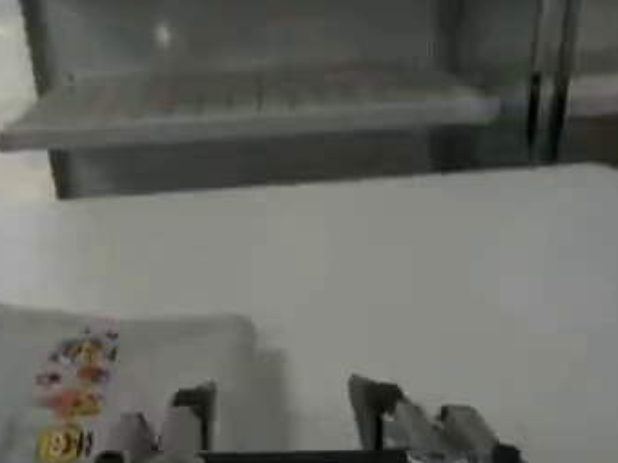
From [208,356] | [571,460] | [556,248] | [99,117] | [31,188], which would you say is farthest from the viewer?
[31,188]

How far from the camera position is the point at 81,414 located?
0.830ft

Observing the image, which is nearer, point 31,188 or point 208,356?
point 208,356

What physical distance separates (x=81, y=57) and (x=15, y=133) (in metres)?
0.41

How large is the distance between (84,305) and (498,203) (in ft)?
1.12

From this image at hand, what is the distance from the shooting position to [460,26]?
1.34 m

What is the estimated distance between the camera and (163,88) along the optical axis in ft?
4.24

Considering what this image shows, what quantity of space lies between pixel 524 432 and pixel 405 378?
62 millimetres

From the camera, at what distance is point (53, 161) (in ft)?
4.70

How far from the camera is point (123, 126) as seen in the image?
105.6cm

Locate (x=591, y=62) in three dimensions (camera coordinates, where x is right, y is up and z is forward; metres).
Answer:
(0.653, 0.388, 1.465)

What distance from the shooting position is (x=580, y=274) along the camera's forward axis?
40.3 centimetres

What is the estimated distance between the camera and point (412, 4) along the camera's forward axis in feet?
4.58

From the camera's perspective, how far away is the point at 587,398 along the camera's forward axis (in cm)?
29.2

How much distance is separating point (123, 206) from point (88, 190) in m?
1.01

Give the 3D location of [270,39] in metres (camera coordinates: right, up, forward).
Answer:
(-0.090, 0.435, 1.404)

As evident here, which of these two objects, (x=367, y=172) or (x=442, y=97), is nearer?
(x=442, y=97)

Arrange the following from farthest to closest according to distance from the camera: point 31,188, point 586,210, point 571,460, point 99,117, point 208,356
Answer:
point 31,188 → point 99,117 → point 586,210 → point 208,356 → point 571,460

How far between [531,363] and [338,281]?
0.440ft

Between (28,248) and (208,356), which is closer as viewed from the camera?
(208,356)

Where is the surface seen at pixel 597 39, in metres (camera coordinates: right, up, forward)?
(0.656, 0.437, 1.447)

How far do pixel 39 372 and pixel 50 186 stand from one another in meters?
1.26

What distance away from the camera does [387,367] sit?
31.8 cm
